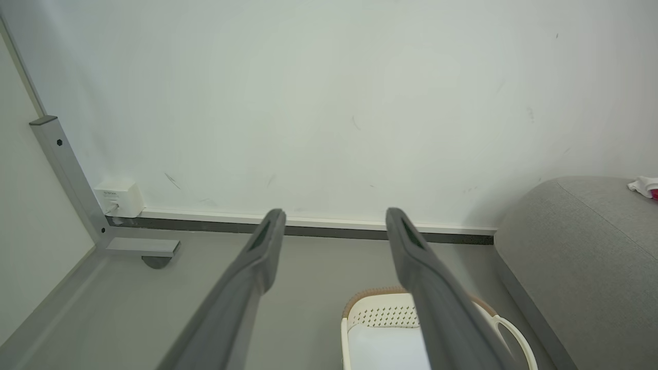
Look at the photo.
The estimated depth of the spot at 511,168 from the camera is 68.8 centimeters.
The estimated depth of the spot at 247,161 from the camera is 66.0 centimeters.
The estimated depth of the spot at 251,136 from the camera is 62.2 centimeters.
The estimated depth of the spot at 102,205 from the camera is 66.3 centimeters.
